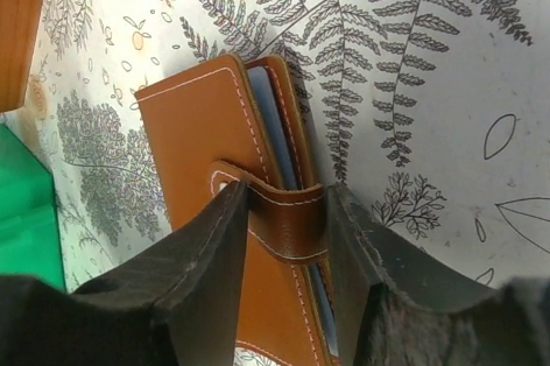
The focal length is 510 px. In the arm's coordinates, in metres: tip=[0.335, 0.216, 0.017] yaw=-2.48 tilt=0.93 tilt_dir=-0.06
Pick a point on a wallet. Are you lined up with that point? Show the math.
Wallet: pixel (224, 127)
Where the gripper would land if lowered straight down: (286, 194)
Offset right in the picture ≈ -0.023 m
Offset up in the picture ≈ 0.018 m
Picture right, in the arm's axes = (cos(yaw), sin(yaw)) = (cos(-2.48), sin(-2.48)) = (-0.789, -0.614)
Picture up, in the arm's axes = (-sin(yaw), cos(yaw)) = (0.614, -0.789)
Move = offset right * picture right + offset up * picture up = -0.023 * (-0.789, -0.614) + 0.018 * (0.614, -0.789) = (0.029, 0.000) m
Goal = tip + move = (0.335, 0.216) + (0.029, 0.000) = (0.364, 0.216) m
Distance to move = sqrt(0.029^2 + 0.000^2) = 0.029 m
Lined up (within 0.02 m)? 0.029 >= 0.02, so no
